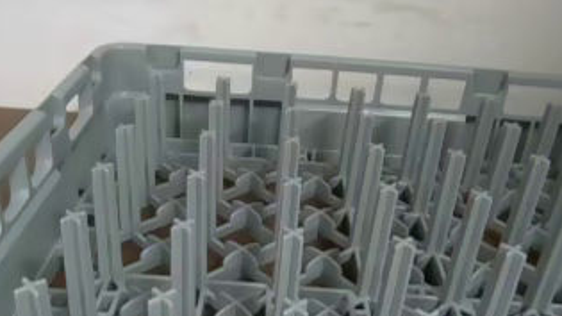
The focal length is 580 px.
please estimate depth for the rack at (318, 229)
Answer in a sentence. It's about 0.429m away.
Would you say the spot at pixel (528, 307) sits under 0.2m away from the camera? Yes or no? No
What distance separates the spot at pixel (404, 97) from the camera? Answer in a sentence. Its depth is about 0.536m.
